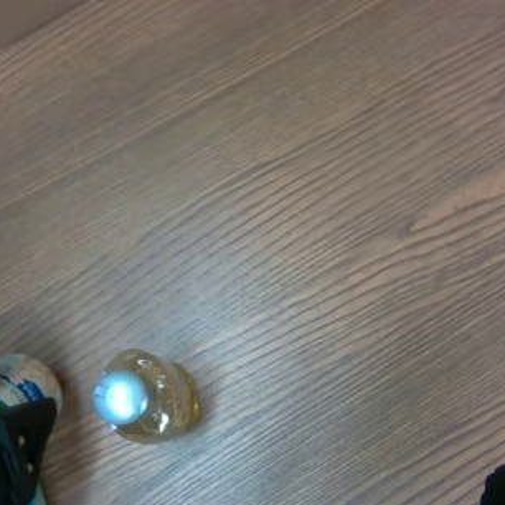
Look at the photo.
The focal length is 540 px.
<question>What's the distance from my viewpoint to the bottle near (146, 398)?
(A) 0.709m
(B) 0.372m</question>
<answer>B</answer>
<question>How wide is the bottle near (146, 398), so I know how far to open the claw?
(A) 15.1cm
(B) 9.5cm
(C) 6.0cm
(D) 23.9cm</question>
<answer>C</answer>
